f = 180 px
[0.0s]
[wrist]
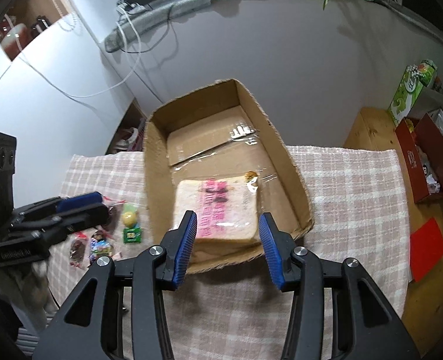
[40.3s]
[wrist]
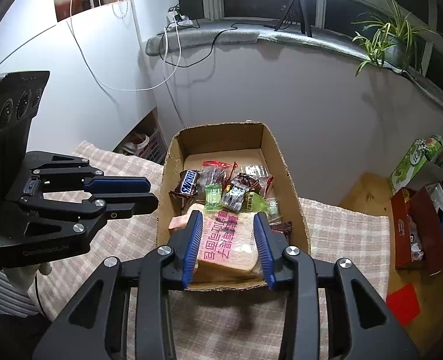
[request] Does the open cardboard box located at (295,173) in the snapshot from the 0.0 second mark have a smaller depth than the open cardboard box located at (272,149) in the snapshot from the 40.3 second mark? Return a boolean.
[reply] true
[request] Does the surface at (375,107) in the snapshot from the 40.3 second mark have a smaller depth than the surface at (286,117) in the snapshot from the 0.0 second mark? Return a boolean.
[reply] true
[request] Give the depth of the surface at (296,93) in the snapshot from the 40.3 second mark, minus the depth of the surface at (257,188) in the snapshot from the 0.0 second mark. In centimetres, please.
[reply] 28cm
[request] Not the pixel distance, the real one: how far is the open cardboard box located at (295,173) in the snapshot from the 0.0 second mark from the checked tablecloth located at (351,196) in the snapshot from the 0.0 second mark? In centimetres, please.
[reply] ~11cm
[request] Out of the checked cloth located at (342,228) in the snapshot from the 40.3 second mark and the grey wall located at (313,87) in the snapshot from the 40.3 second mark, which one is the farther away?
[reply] the grey wall
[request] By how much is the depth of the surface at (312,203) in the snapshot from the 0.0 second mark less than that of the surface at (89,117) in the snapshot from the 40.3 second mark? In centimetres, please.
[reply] 23cm
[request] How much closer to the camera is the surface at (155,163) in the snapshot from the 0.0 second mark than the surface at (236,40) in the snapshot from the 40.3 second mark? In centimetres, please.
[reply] 16cm
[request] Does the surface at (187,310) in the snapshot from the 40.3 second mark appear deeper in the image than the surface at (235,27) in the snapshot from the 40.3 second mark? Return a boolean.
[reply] false
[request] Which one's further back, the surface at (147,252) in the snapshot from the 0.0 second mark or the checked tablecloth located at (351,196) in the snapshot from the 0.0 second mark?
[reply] the checked tablecloth located at (351,196) in the snapshot from the 0.0 second mark
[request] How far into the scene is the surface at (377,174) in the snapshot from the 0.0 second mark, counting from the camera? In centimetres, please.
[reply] ~20cm
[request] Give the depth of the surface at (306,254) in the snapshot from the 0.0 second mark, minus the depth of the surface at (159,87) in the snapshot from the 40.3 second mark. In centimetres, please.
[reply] -59cm
